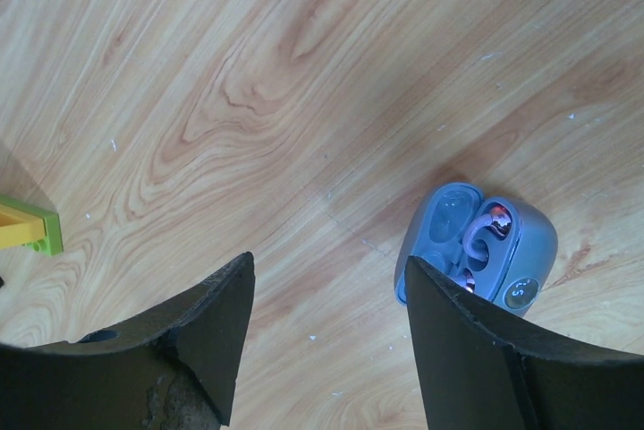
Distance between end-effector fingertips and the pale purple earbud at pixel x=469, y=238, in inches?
2.2
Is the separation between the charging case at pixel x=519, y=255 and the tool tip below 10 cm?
Yes.
